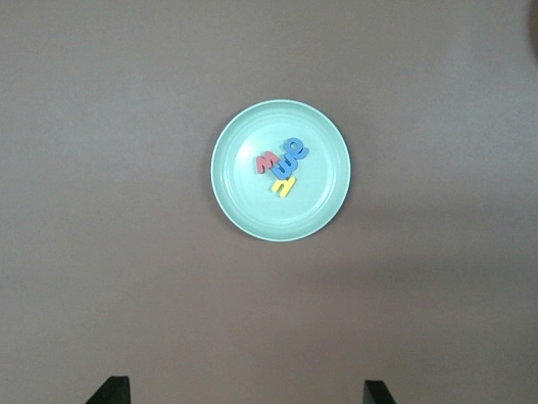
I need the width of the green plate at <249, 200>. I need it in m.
0.201
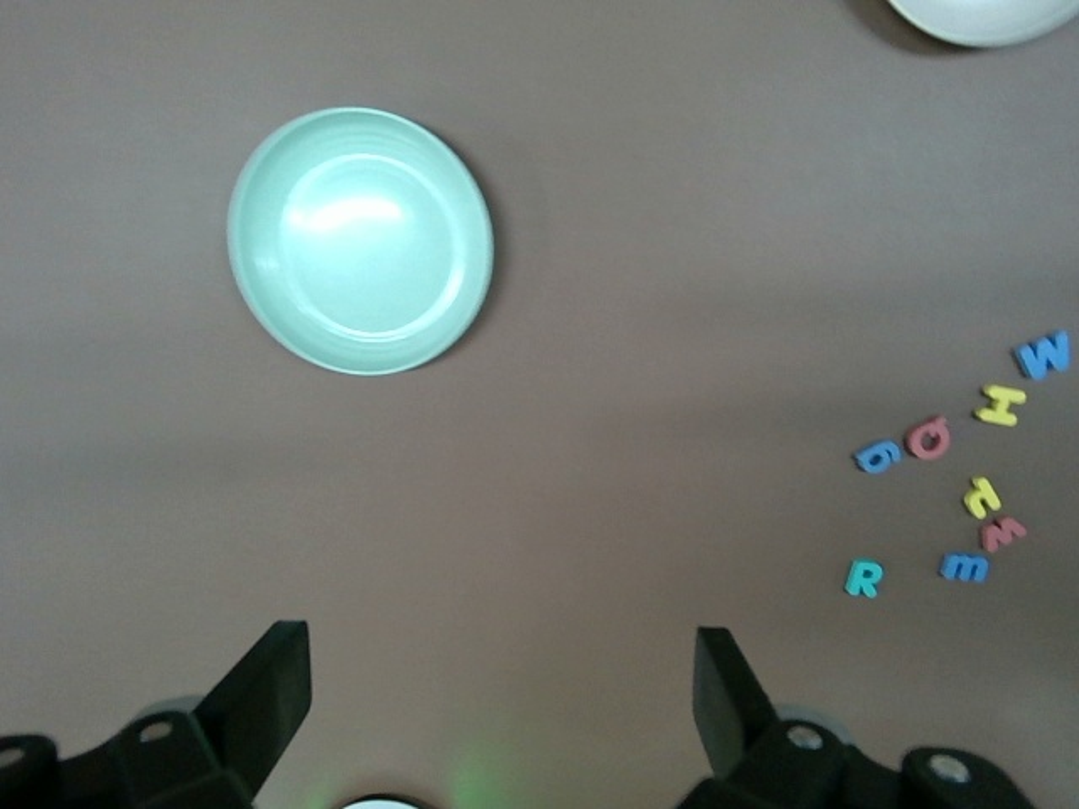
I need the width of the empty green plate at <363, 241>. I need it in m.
0.203
